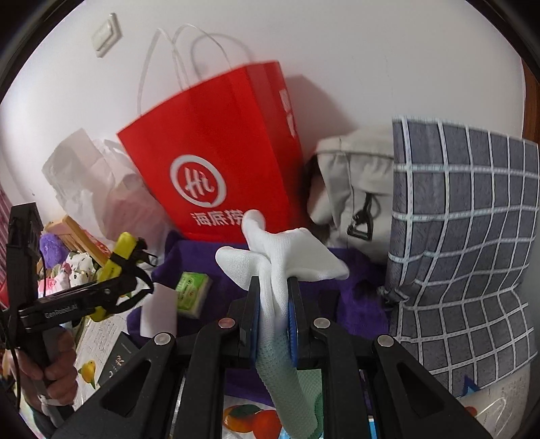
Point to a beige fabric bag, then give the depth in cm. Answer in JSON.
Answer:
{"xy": [354, 189], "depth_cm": 22.9}

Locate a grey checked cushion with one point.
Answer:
(466,236)

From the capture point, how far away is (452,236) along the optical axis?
0.147 meters

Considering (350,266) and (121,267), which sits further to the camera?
(350,266)

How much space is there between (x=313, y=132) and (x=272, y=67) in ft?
0.412

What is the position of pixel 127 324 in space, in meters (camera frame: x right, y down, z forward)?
(-0.251, 0.161, 0.262)

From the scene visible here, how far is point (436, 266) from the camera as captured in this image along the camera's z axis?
167 mm

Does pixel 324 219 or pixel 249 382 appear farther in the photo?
pixel 324 219

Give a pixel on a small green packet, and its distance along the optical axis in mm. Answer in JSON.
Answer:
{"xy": [194, 294], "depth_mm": 292}

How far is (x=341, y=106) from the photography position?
25.6 centimetres

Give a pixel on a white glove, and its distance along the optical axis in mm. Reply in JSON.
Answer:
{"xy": [280, 257], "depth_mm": 111}

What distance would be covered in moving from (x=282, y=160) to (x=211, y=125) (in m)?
0.092

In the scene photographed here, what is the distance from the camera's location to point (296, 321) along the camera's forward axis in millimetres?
80

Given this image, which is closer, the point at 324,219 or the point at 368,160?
the point at 368,160

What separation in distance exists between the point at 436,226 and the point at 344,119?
0.681ft

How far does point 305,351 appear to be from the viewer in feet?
0.220

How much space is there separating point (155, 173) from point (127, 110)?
8.90 inches

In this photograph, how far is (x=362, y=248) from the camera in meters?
0.253

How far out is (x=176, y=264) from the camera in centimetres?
35.8

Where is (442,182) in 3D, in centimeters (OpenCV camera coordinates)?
(14.6, -4.1, 13.3)

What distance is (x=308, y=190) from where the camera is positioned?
30.8 centimetres
